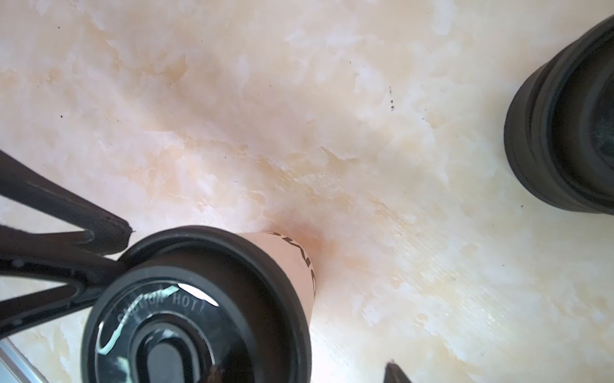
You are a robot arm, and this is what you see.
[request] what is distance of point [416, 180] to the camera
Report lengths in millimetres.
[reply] 200mm.
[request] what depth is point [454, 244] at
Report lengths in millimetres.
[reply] 196mm.
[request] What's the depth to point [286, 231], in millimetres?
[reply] 216mm.
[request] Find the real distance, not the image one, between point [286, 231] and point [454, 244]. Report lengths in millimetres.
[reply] 112mm.
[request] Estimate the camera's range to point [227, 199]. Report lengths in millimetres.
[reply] 224mm.
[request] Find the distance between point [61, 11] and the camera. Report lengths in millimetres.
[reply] 253mm.
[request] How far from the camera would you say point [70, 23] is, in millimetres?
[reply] 251mm.
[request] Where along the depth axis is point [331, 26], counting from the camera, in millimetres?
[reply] 212mm.
